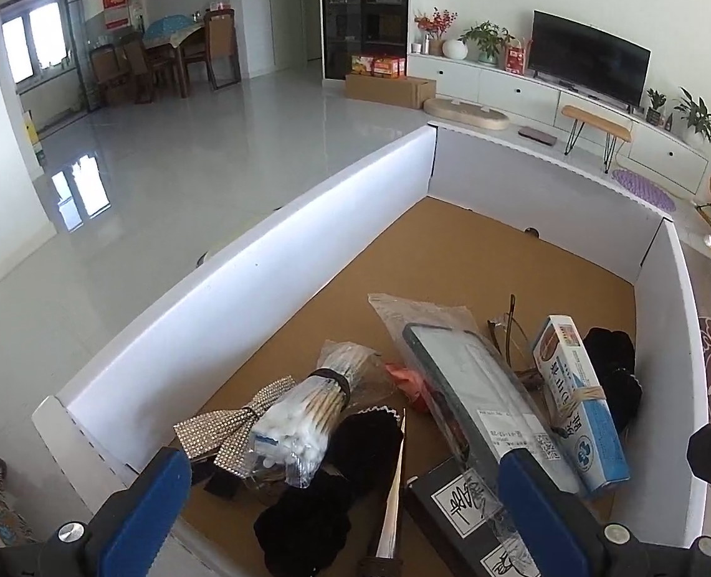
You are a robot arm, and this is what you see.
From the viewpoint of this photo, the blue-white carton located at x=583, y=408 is nineteen centimetres away.
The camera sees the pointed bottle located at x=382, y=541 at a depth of sixteen centimetres.
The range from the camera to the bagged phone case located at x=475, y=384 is twenty-one centimetres.
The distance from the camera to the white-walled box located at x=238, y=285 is twenty-four centimetres.
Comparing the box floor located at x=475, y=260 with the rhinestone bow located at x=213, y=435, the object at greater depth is the box floor.
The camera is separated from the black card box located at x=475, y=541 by sixteen centimetres.
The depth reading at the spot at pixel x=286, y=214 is twenty-seven centimetres.
